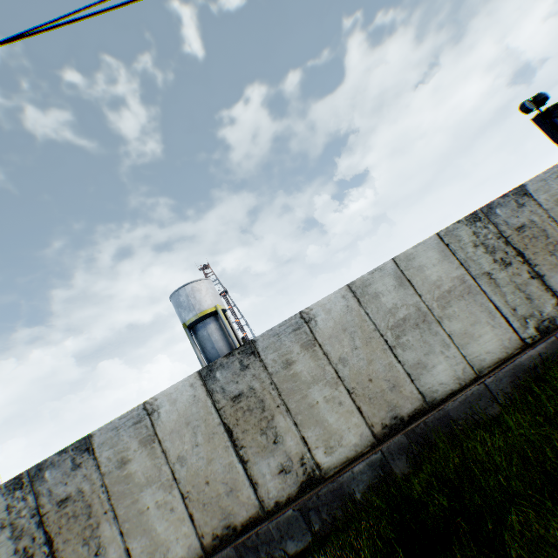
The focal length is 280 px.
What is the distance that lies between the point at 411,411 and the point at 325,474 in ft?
6.72

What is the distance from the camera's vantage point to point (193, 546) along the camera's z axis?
5.02 m

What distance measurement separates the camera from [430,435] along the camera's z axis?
532 centimetres

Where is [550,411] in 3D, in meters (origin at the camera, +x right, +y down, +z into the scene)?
(4.35, 2.11, 4.46)

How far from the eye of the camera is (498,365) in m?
5.64

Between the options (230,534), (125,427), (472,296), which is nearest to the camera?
(230,534)

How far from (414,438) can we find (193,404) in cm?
436

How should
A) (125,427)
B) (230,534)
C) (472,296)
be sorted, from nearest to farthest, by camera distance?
(230,534) → (125,427) → (472,296)

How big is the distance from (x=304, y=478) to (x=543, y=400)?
14.3ft

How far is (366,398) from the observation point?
5.56m

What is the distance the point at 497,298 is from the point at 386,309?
238 centimetres

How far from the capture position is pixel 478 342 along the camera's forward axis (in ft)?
18.9

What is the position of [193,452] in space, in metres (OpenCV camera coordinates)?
(-1.65, 3.37, 5.40)

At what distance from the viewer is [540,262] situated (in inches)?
243

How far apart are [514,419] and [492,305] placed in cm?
229

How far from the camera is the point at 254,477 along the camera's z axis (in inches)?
207

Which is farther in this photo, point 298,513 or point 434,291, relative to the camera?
point 434,291

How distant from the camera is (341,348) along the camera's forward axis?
19.1 feet

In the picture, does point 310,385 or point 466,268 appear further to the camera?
point 466,268

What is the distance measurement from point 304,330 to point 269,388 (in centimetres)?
138

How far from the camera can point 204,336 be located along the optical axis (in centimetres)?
2367

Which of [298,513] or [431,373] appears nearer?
[298,513]

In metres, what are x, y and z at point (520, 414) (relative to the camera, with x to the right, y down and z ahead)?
(3.95, 2.22, 4.57)
